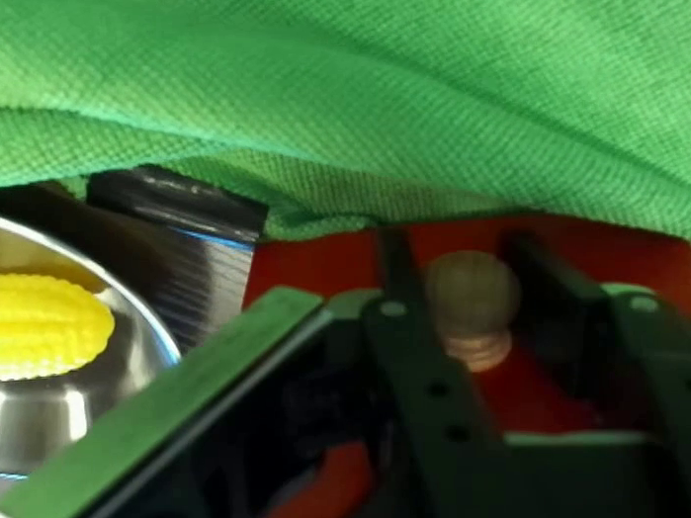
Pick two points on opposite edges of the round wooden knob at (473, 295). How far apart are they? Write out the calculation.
Real size ~ 2.7 cm
Opposite edges: (461, 251), (493, 366)
Size in the image = sqrt((493 - 461)**2 + (366 - 251)**2) = 119 px
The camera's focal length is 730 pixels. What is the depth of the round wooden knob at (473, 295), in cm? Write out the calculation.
Depth = focal length * real size / size in the image = 730 * 2.7 / 119 = 16.6 cm
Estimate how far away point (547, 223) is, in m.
0.20
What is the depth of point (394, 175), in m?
0.18
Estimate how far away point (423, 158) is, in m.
0.18
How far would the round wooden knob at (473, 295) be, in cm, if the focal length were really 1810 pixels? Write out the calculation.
Depth = focal length * real size / size in the image = 1810 * 2.7 / 119 = 41.1 cm
